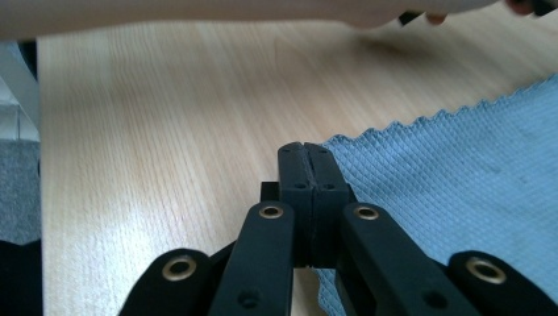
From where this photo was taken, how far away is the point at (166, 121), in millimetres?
147
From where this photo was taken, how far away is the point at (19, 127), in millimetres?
776
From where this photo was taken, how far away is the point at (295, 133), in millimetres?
151
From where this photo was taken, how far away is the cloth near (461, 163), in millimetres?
137
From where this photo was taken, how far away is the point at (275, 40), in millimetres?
191
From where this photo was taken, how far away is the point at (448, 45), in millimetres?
208
